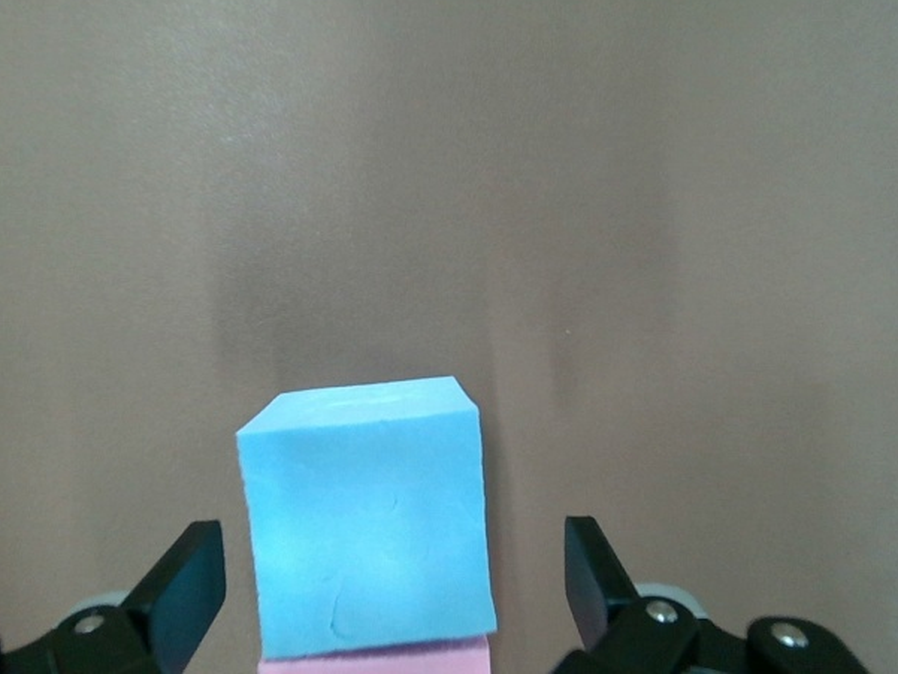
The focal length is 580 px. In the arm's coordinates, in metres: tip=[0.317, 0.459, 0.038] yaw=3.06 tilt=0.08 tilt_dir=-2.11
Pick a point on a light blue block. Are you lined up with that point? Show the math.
Light blue block: at (365, 531)
Where the gripper would land: (394, 528)
Offset right in the picture ≈ -0.007 m
Offset up in the picture ≈ 0.008 m
Picture right, in the arm's axes = (cos(yaw), sin(yaw)) = (cos(3.06), sin(3.06)) = (-0.997, 0.082)
Picture up, in the arm's axes = (-sin(yaw), cos(yaw)) = (-0.082, -0.997)
Move = offset right × picture right + offset up × picture up = -0.007 × (-0.997, 0.082) + 0.008 × (-0.082, -0.997) = (0.006, -0.009) m
New position = tip + move = (0.317, 0.459) + (0.006, -0.009) = (0.323, 0.450) m
Length of the move = √(0.006² + (-0.009)²) = 0.011 m
Lined up (within 0.02 m)? 0.011 < 0.02, so yes
